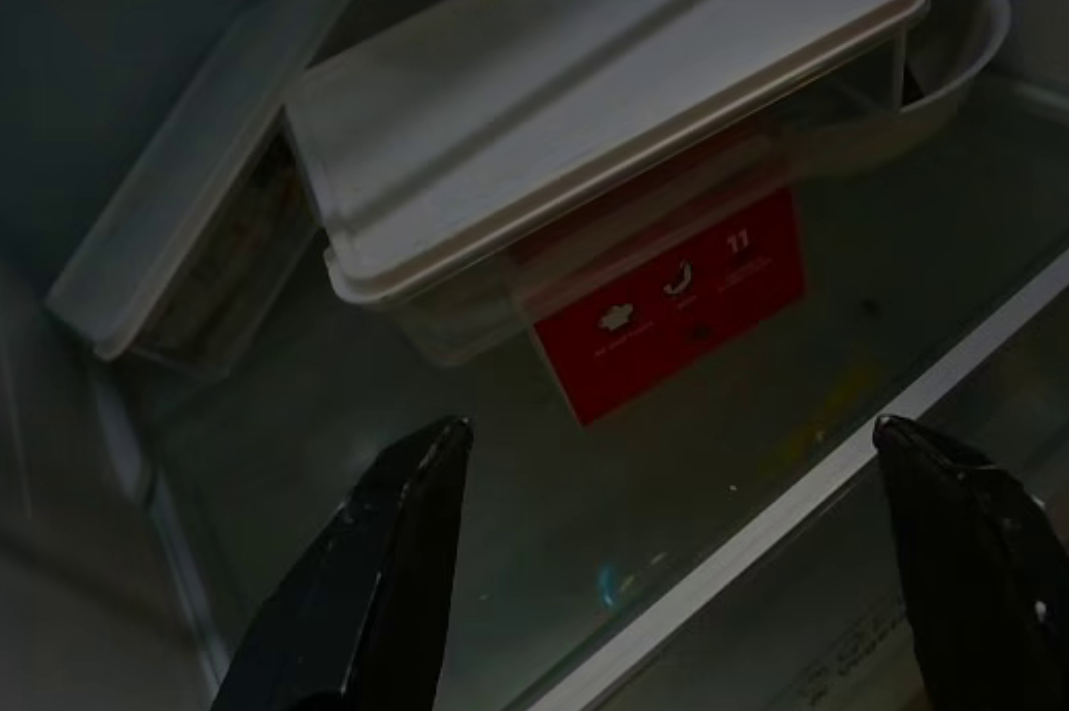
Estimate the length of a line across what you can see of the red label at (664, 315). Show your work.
Physical size ≈ 10.7 cm
Endpoints: (558, 375), (797, 242)
Size in the image = √((797 − 558)² + (375 − 242)²) = 274 px
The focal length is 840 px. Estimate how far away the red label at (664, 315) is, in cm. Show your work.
Distance = focal length × physical size ÷ size in the image = 840 × 10.7 ÷ 274 = 32.8 cm
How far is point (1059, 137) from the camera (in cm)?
41.1
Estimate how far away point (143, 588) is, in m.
0.31
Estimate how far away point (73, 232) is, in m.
0.45
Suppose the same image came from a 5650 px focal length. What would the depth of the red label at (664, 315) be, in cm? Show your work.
Distance = focal length × physical size ÷ size in the image = 5650 × 10.7 ÷ 274 = 220.6 cm
